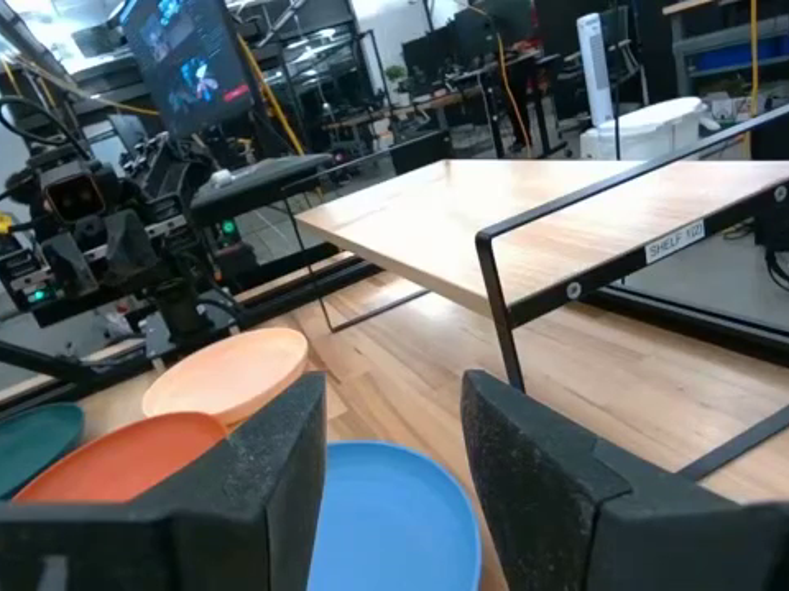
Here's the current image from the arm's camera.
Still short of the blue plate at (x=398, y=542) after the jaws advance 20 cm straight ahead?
No.
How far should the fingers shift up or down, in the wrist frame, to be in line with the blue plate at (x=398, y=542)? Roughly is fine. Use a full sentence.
According to the wrist camera, the blue plate at (x=398, y=542) sits relative to the claw's center line at 18 cm down.
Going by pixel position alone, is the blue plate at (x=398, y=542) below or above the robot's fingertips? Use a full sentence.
In the image, the blue plate at (x=398, y=542) is below the robot's fingertips.
